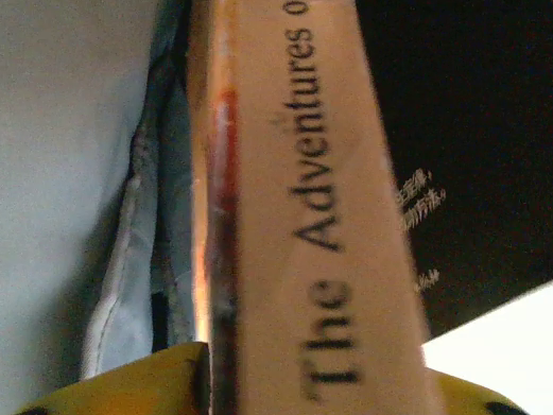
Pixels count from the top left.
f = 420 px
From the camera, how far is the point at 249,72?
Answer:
6.7 centimetres
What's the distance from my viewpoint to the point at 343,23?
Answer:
7.3 centimetres
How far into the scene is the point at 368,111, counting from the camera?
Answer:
6.4 centimetres
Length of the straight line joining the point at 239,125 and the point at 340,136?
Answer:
1.5 centimetres
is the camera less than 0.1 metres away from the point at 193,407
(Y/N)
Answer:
Y
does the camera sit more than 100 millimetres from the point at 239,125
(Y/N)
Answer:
N
